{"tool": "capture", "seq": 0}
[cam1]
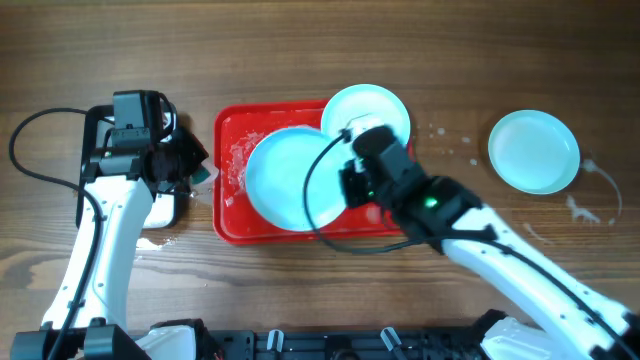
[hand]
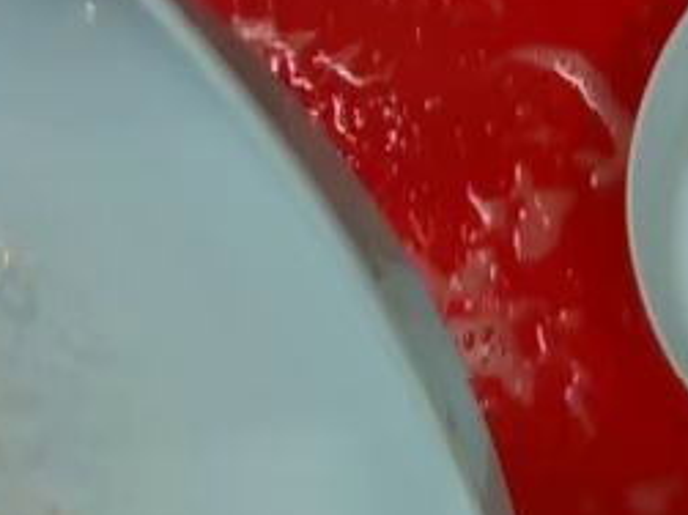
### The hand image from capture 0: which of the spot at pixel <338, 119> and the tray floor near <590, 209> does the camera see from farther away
The spot at pixel <338, 119>.

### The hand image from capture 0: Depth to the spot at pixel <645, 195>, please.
9.4 inches.

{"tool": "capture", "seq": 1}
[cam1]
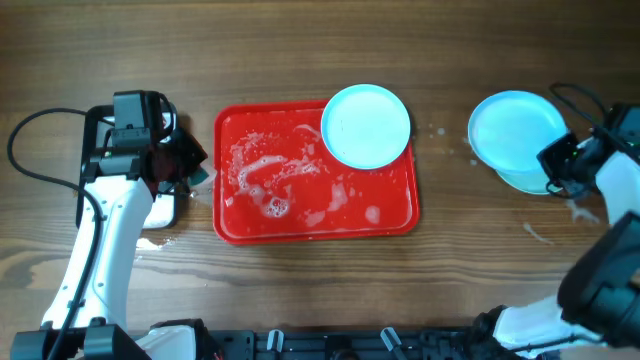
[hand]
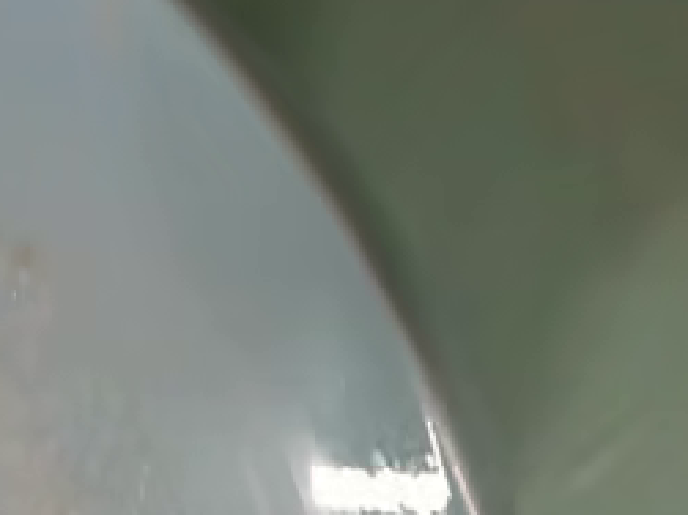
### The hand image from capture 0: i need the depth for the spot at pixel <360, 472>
4.0 inches.

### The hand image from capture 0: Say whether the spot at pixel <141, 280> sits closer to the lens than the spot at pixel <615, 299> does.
Yes.

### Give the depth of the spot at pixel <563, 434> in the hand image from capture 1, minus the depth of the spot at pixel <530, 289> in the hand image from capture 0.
-5.0 inches.

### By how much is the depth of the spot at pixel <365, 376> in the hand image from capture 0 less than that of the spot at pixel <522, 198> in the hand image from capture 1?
1.4 inches.

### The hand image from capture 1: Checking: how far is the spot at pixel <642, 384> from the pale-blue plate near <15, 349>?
3.5 inches.

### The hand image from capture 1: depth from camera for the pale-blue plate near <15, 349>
5.2 inches.

